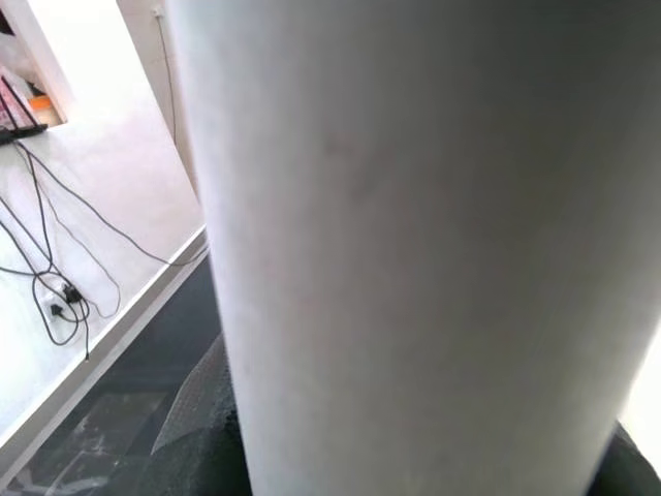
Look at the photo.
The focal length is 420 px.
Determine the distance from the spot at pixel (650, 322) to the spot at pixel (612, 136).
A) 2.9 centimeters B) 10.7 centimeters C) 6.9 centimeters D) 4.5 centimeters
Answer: A
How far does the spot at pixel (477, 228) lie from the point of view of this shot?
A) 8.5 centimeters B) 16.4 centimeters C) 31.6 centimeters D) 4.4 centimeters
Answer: D
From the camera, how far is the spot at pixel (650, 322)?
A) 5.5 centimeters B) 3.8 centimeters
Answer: A
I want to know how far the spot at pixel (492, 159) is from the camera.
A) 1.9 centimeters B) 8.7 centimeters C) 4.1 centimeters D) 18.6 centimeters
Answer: C
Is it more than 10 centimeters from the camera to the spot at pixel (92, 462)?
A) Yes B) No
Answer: A
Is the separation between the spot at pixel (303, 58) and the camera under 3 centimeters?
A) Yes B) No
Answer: B
